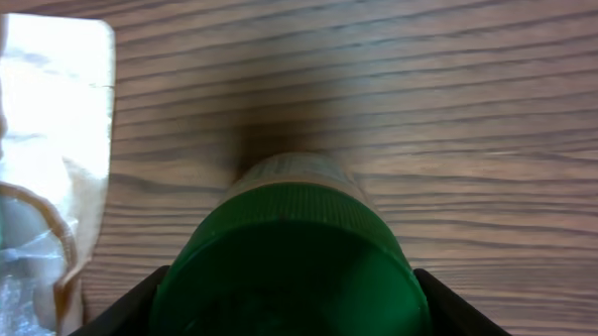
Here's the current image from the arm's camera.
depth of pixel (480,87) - 14.3 centimeters.
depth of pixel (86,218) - 15.6 centimeters.
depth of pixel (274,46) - 14.1 centimeters.
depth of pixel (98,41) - 14.1 centimeters.
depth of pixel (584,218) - 15.4 centimeters.
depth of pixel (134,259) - 16.1 centimeters.
